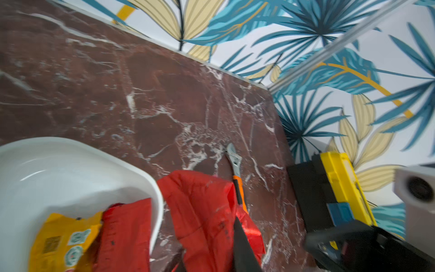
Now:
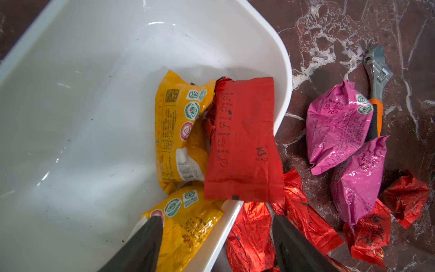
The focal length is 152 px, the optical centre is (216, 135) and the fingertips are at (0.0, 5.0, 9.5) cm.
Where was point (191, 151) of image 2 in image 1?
out of view
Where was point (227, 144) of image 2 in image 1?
out of view
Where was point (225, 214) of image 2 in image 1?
out of view
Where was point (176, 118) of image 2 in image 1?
[53, 269]
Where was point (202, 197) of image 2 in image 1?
out of view
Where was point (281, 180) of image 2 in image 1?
out of view
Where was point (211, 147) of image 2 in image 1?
out of view
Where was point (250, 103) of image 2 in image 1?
[131, 228]
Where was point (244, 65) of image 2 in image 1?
[133, 185]
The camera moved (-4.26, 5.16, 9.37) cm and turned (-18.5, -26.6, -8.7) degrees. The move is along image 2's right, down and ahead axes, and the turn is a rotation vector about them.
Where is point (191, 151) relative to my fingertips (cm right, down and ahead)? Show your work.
Same point in image 1: out of view, so can't triangulate
Depth by eye ≈ 12.7 cm
Right of the camera = (x - centre x) × depth / focal length = (191 - 216) × 12.7 / 152 = -2.1 cm
Down from the camera = (y - centre y) × depth / focal length = (151 - 135) × 12.7 / 152 = 1.3 cm
From the fingertips = (right, down, depth) - fingertips = (-2.1, 1.3, 12.7) - (0.0, 5.0, 9.5) = (-2.1, -3.7, 3.2) cm
Would closing now pinch that exact spot? no
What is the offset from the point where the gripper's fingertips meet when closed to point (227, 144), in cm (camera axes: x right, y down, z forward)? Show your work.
Same point in image 1: out of view, so can't triangulate
Depth by eye ≈ 11.8 cm
Right of the camera = (x - centre x) × depth / focal length = (227 - 216) × 11.8 / 152 = 0.9 cm
Down from the camera = (y - centre y) × depth / focal length = (144 - 135) × 11.8 / 152 = 0.7 cm
From the fingertips = (right, down, depth) - fingertips = (0.9, 0.7, 11.8) - (0.0, 5.0, 9.5) = (0.9, -4.3, 2.3) cm
Would closing now pinch that exact spot? no
